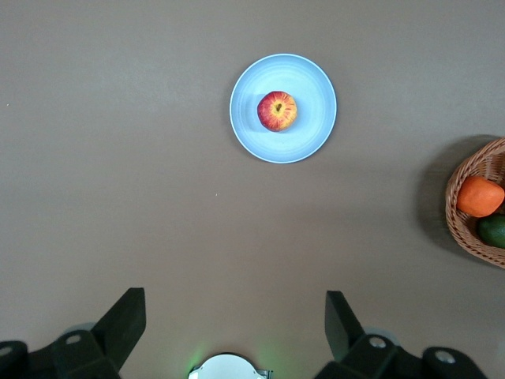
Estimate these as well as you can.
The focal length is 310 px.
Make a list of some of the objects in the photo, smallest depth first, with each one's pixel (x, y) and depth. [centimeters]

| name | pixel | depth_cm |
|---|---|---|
| red apple | [277, 110] | 53.3 |
| orange fruit | [477, 197] | 54.5 |
| blue plate | [314, 94] | 57.8 |
| brown wicker basket | [488, 162] | 57.9 |

